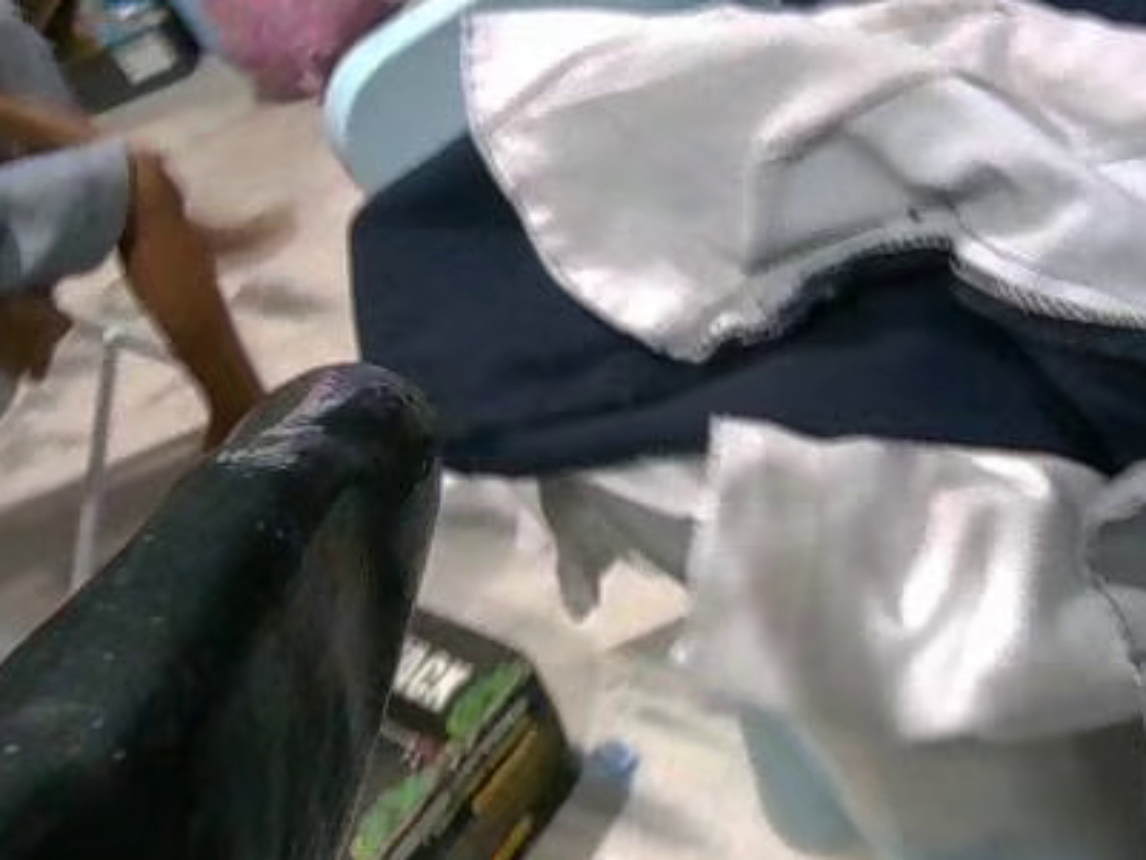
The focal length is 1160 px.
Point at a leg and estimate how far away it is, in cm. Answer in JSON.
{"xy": [170, 272], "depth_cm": 95.1}
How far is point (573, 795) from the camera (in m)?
0.905
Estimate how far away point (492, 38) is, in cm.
30.8
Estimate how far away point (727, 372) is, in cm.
29.2
